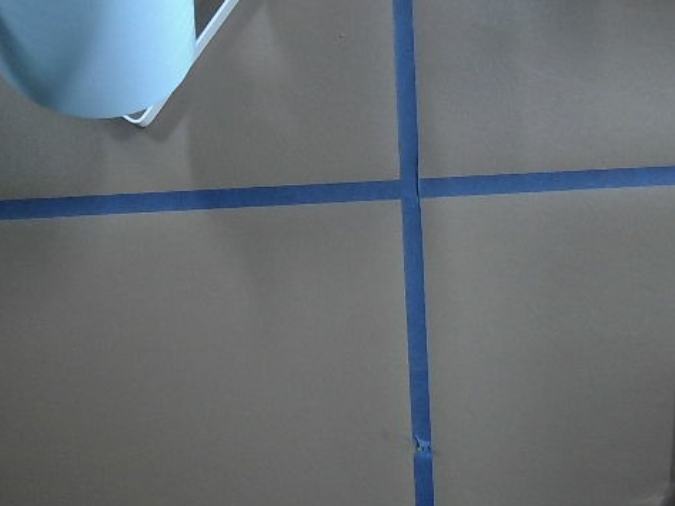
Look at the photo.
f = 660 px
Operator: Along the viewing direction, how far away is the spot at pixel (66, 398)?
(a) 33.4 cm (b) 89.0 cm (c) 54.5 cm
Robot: a
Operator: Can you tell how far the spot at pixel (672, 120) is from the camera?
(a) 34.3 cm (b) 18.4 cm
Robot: a
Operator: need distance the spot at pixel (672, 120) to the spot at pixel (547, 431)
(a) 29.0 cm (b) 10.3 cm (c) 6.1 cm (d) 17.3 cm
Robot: d
